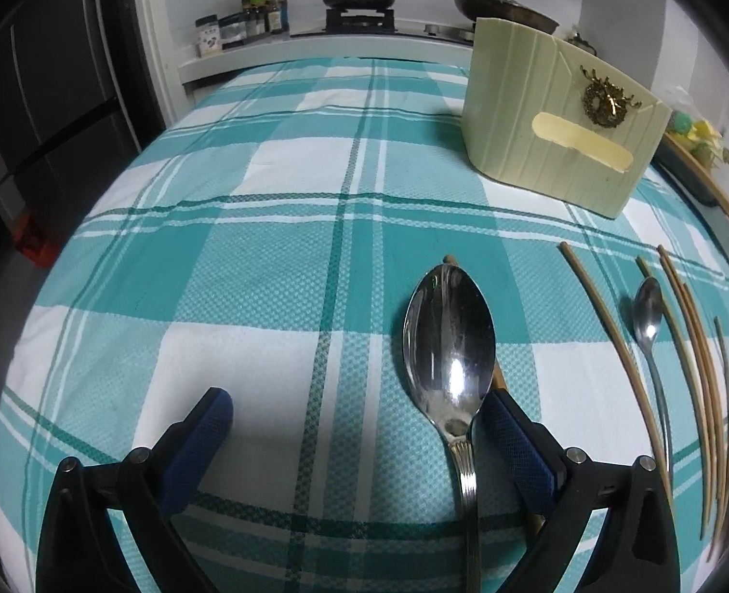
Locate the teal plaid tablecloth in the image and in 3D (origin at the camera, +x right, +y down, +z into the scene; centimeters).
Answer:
[244, 257], at (-6.4, -2.1, 14.8)

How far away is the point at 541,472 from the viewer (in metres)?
0.06

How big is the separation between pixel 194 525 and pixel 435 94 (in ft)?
1.51

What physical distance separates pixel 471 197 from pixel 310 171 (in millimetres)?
112

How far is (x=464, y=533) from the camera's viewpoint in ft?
0.25

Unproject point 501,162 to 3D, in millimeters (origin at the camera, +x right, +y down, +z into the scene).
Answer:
(100, -99, 186)

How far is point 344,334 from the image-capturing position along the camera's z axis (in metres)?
0.12

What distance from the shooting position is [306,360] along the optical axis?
11.6cm

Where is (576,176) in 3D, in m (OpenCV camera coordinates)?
(0.161, -0.093, 0.171)

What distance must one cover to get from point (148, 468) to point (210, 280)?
10.4 cm

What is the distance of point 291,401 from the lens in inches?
4.17

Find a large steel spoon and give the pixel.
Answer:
(448, 344)

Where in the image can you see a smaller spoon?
[648, 308]

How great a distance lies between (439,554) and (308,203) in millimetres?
188

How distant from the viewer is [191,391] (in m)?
0.10

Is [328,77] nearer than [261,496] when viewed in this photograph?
No

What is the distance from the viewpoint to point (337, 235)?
0.516 feet

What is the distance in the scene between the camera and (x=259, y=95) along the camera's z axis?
0.33 m

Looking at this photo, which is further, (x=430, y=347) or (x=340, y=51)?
(x=340, y=51)

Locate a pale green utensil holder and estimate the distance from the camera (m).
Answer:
[551,117], 0.143 m

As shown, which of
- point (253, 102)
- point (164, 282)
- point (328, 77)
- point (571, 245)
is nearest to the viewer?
point (164, 282)
